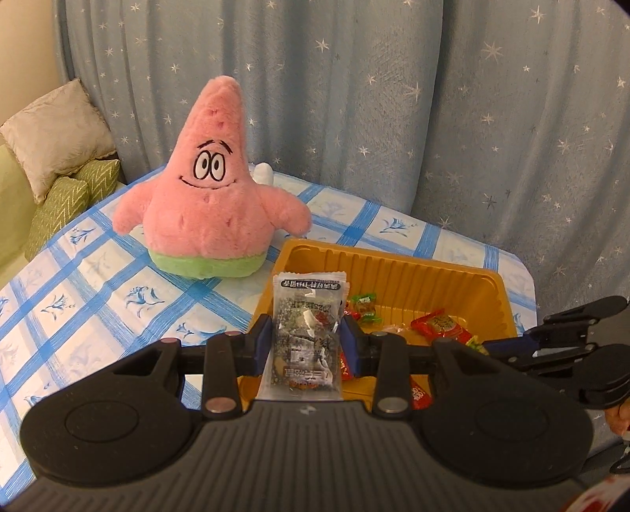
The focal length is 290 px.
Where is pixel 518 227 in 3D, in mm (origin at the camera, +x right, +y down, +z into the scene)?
(394, -40, 442)

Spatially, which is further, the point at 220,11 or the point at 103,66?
the point at 103,66

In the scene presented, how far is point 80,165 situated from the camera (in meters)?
0.858

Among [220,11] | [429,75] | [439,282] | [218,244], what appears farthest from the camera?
[220,11]

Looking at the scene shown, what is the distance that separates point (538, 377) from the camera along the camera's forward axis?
0.128 meters

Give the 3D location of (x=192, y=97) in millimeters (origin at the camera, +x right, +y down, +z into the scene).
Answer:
(-300, -397, 655)

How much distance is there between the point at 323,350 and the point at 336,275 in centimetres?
4.5

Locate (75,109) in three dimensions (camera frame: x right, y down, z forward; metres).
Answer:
(-0.961, -0.578, 0.822)

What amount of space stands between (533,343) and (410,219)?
0.345 metres

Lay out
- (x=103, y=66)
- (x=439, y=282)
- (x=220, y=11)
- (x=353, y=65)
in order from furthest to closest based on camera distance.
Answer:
1. (x=103, y=66)
2. (x=220, y=11)
3. (x=353, y=65)
4. (x=439, y=282)

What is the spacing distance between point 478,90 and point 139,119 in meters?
0.945

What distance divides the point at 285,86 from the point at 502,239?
0.536 m

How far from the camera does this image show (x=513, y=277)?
1.307 ft

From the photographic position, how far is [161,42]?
0.578 metres

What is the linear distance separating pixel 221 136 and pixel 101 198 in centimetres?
81.8

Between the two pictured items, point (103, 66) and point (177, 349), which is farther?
point (103, 66)

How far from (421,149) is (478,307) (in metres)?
0.272

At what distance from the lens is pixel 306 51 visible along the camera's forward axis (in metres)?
0.512

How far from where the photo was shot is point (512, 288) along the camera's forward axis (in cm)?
38.0

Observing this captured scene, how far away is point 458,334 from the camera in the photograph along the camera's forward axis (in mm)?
285

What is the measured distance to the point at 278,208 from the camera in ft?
1.133

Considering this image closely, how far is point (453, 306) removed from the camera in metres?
0.338

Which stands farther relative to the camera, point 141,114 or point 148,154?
point 148,154
